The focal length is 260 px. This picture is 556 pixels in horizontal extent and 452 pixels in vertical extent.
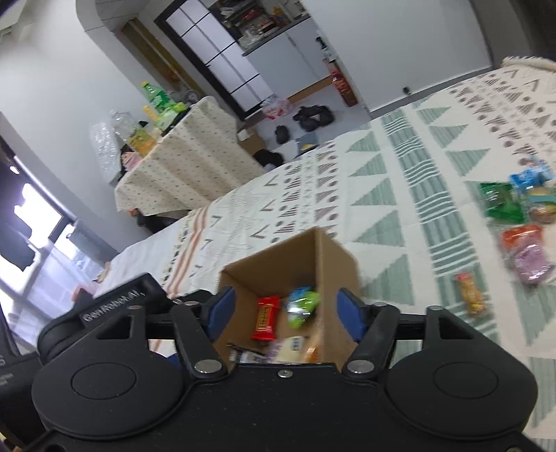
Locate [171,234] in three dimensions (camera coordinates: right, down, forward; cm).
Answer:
(-38.6, 2.0, 82.2)

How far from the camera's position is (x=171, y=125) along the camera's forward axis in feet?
2.612

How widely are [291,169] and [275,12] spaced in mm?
2651

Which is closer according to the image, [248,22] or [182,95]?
[248,22]

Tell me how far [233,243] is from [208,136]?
502 millimetres

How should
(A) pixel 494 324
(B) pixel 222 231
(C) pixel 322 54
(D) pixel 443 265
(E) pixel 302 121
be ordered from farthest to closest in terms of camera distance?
(C) pixel 322 54 → (E) pixel 302 121 → (B) pixel 222 231 → (D) pixel 443 265 → (A) pixel 494 324

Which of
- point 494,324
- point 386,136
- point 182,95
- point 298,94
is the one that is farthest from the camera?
point 182,95

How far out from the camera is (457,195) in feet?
0.948

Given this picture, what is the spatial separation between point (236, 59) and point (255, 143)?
149.2 centimetres

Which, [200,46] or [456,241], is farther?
[200,46]

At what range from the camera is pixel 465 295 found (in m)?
0.201

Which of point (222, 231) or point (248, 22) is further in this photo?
point (248, 22)

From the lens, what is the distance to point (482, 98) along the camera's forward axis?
1.133ft

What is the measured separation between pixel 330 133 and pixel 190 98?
201.5 centimetres

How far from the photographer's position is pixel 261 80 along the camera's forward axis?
276.6cm

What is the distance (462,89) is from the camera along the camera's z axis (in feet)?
1.308

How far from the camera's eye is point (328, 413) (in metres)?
0.042

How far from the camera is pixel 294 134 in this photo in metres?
1.918

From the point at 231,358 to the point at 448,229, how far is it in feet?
0.982

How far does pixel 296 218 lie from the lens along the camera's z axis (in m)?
0.486

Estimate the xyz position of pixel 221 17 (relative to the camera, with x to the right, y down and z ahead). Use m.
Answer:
(-0.718, -2.387, 2.145)

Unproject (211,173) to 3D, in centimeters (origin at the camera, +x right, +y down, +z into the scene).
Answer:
(-25.9, -19.4, 87.1)

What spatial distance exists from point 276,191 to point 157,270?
43.6 cm
